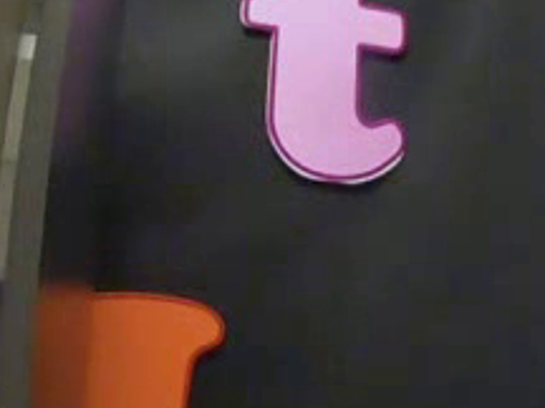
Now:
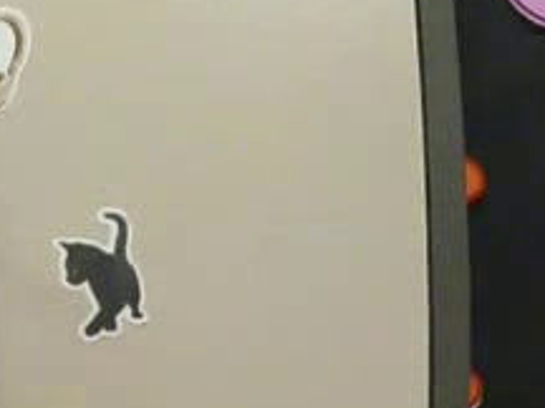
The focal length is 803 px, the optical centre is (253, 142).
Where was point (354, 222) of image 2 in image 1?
out of view
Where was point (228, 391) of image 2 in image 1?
out of view
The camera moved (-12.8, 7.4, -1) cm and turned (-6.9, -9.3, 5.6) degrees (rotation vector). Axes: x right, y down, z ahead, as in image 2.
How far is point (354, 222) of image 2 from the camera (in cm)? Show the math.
Same point in image 1: out of view, so can't triangulate
Depth ≈ 33.8 cm
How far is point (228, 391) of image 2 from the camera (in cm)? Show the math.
Same point in image 1: out of view, so can't triangulate
Depth ≈ 32.4 cm
